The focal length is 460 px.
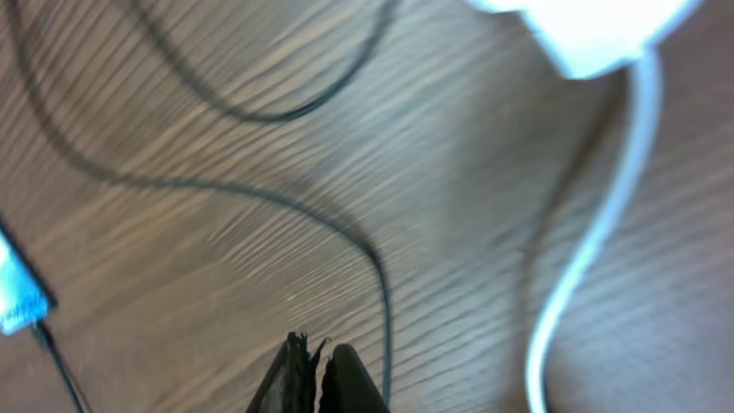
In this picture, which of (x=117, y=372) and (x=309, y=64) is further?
(x=117, y=372)

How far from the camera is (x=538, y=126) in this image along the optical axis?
0.823ft

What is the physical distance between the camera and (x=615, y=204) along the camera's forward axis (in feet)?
0.843

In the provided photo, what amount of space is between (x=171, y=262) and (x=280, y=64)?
0.171 metres

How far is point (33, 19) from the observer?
0.955 feet

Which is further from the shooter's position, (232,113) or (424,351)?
(424,351)

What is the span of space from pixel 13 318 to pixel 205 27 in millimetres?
318

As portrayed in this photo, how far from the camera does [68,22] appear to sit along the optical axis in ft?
0.940

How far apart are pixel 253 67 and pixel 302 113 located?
4.0 cm

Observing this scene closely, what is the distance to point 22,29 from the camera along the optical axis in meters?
0.295

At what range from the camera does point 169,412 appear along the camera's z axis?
388mm

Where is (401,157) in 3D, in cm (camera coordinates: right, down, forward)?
(2.0, -2.9, 27.2)

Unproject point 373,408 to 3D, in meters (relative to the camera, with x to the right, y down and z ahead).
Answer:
(0.001, 0.029, 0.067)

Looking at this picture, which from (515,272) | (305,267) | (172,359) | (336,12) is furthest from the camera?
(172,359)

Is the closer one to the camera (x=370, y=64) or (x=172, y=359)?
(x=370, y=64)

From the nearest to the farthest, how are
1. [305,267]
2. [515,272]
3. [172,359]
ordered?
1. [515,272]
2. [305,267]
3. [172,359]

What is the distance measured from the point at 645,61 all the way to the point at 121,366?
431 mm

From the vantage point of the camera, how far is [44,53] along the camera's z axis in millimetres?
298

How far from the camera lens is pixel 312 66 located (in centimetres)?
26.4

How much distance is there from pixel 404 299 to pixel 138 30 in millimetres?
242

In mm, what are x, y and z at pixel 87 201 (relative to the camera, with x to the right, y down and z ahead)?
(-212, -4, 332)

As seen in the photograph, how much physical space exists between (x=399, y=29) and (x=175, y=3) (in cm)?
13.7

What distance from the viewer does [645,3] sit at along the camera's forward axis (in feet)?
0.664
